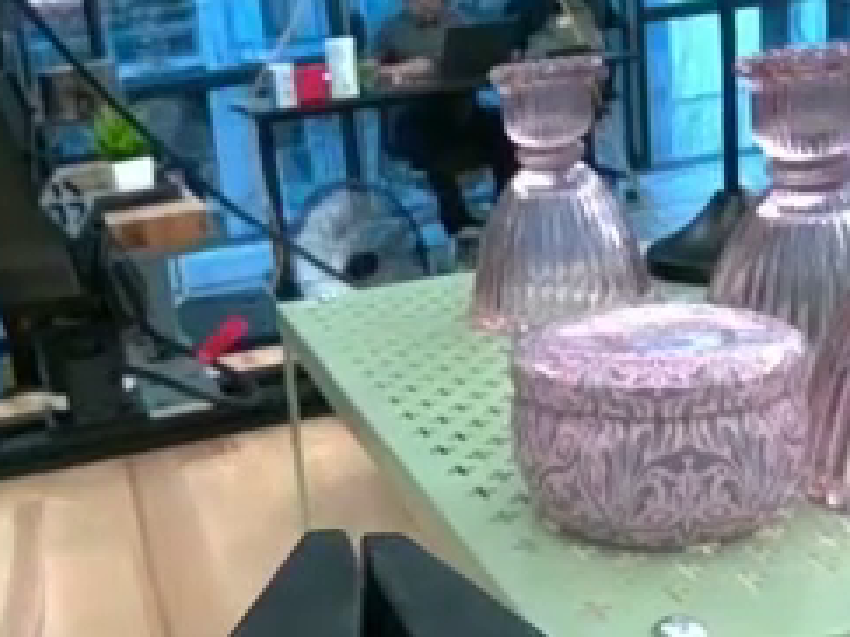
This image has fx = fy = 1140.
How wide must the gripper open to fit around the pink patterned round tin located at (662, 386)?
around 6.0 centimeters
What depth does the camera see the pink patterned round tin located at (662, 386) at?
around 22.6 centimeters
